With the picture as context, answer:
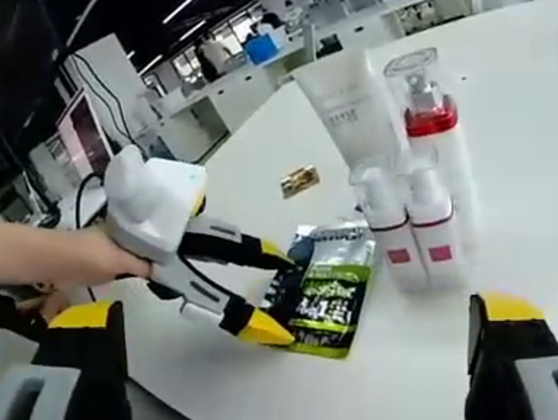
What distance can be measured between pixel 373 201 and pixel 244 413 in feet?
0.684

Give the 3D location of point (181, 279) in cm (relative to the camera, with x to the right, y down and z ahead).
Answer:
(-8.0, 5.8, 23.9)

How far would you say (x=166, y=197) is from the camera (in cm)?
20.9

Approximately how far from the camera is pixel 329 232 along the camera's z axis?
1.175ft

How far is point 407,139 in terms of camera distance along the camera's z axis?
0.647 ft

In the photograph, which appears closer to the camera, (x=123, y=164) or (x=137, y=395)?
(x=123, y=164)

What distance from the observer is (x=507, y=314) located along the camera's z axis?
7.4 centimetres

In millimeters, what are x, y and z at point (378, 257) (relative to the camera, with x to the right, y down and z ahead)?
(96, 49, 290)

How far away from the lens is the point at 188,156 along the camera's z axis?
382.8 cm

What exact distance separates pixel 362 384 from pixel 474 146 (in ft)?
0.991

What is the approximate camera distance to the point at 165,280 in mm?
233

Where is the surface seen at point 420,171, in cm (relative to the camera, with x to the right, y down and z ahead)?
(8.2, -2.1, 16.5)

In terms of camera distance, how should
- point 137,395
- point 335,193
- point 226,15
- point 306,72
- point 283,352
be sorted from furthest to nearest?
point 226,15, point 335,193, point 137,395, point 283,352, point 306,72

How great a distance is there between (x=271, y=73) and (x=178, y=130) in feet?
5.349

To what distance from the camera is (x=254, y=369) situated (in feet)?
0.852

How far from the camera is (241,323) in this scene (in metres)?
0.238

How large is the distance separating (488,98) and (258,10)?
552.2 centimetres

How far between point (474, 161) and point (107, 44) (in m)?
5.074

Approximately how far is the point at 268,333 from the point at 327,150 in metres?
0.366

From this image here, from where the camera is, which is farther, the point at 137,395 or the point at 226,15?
the point at 226,15

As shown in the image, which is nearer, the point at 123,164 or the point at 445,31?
the point at 123,164

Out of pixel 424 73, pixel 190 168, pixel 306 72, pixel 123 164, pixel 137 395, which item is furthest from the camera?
pixel 137 395

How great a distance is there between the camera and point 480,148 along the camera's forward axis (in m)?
0.313
